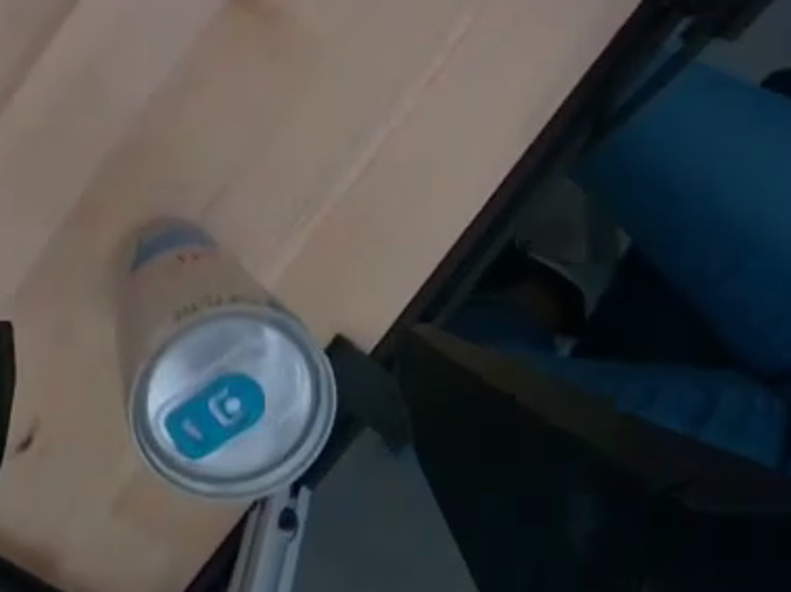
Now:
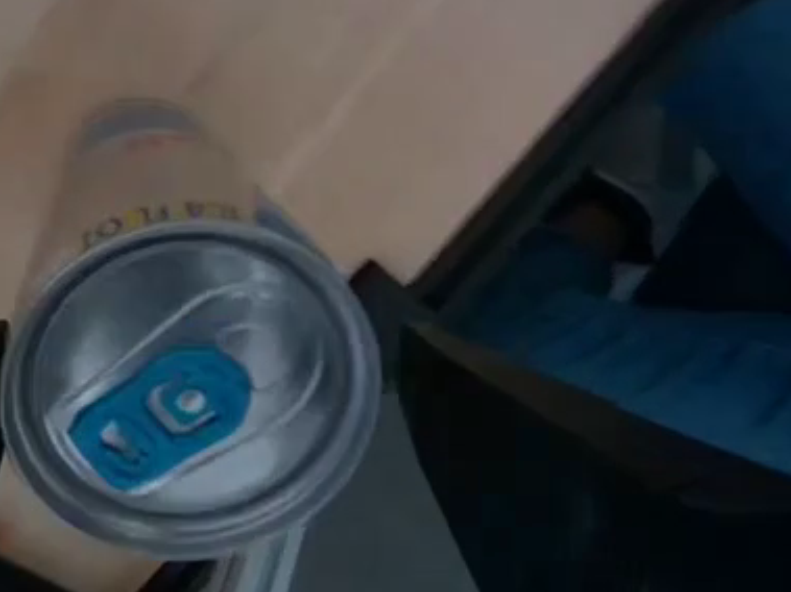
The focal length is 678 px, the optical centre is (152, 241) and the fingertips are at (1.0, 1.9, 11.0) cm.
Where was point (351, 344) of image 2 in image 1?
[320, 380]
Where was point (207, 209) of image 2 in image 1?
[241, 297]
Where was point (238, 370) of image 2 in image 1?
[258, 389]
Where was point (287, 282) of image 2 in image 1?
[285, 341]
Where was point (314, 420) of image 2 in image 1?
[304, 420]
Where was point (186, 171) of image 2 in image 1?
[216, 275]
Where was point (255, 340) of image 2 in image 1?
[266, 373]
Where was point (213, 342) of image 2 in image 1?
[244, 373]
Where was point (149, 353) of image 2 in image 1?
[209, 378]
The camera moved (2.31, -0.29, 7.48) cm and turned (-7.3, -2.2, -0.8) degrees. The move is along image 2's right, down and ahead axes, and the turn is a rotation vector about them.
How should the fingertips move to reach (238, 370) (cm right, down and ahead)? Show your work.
In image 1: (258, 389)
Lens distortion: small
Corrected for the turn = (258, 389) rotated by (7.3, 2.2, 0.8) degrees = (281, 303)
Shift in y = 303 − 370 = -67 px
Pixels from centre = 303 − 241 = 62 px
Depth = (focal length × move down − pixels from centre × move ahead) ÷ shift = (678 × (-0.29) − 62 × 7.48) ÷ (-67) = (-196.62 − 463.76) ÷ (-67) = -660.38 ÷ (-67) = 9.9 cm
Right of the camera = (x − centre x) × depth ÷ focal length = (238 − 152) × 9.9 ÷ 678 = 1.3 cm
Down from the camera = (y − centre y) × depth ÷ focal length = (370 − 241) × 9.9 ÷ 678 = 1.9 cm
Offset = (right, down, depth) − fingertips = (1.3, 1.9, 9.9) − (1.0, 1.9, 11.0) = (0.3, 0.0, -1.1) cm
Between the fingers? yes
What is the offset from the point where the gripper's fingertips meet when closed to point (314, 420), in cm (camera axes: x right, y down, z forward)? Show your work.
In image 1: (304, 420)
Lens distortion: small
Corrected for the turn = (304, 420) rotated by (7.3, 2.2, 0.8) degrees = (326, 334)
Shift in y = 334 − 420 = -86 px
Pixels from centre = 334 − 241 = 93 px
Depth = (focal length × move down − pixels from centre × move ahead) ÷ shift = (678 × (-0.29) − 93 × 7.48) ÷ (-86) = (-196.62 − 695.64) ÷ (-86) = -892.26 ÷ (-86) = 10.4 cm
Right of the camera = (x − centre x) × depth ÷ focal length = (314 − 152) × 10.4 ÷ 678 = 2.5 cm
Down from the camera = (y − centre y) × depth ÷ focal length = (420 − 241) × 10.4 ÷ 678 = 2.7 cm
Offset = (right, down, depth) − fingertips = (2.5, 2.7, 10.4) − (1.0, 1.9, 11.0) = (1.5, 0.8, -0.6) cm
Between the fingers? yes
